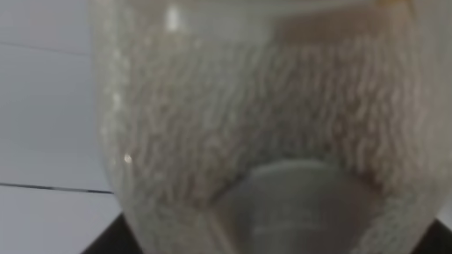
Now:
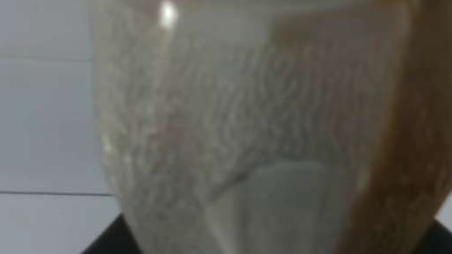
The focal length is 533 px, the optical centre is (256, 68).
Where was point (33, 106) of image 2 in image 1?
out of view
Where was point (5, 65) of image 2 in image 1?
out of view
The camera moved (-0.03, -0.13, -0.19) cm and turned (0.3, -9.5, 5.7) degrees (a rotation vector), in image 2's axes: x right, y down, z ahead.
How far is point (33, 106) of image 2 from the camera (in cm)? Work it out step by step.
Same point in image 1: out of view, so can't triangulate
Estimated depth ≈ 43.1 cm
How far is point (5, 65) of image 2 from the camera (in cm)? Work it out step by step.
Same point in image 1: out of view, so can't triangulate
Estimated depth ≈ 39.1 cm
